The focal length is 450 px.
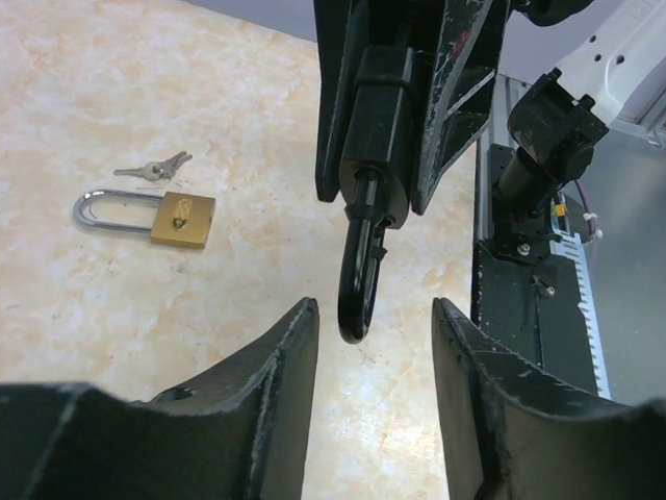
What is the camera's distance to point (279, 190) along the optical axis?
0.480 metres

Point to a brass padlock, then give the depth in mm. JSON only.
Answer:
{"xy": [182, 219], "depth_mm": 418}

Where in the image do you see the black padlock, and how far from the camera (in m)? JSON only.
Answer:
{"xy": [380, 124], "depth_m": 0.149}

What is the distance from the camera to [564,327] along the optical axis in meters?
0.422

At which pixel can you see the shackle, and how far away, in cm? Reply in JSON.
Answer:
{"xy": [358, 280], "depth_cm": 14.0}

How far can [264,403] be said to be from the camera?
0.249ft

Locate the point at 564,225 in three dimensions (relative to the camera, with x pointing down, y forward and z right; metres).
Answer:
(-0.030, 0.520, 0.281)

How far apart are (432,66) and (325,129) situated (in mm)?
45

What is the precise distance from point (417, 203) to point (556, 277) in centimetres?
36.8

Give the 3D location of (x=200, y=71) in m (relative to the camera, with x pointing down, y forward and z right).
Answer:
(-0.226, 0.586, -0.167)

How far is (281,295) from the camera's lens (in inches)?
15.84

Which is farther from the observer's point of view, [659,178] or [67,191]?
[659,178]

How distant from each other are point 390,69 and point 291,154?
37.4cm

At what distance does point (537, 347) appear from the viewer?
40.5cm

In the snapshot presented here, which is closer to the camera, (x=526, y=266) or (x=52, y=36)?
(x=526, y=266)

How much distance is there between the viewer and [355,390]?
359 millimetres

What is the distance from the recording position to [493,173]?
0.550 meters

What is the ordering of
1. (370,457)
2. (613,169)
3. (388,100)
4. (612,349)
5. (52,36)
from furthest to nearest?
(613,169) > (52,36) > (612,349) > (370,457) > (388,100)

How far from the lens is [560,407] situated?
58 mm

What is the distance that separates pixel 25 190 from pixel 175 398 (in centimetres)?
44.1
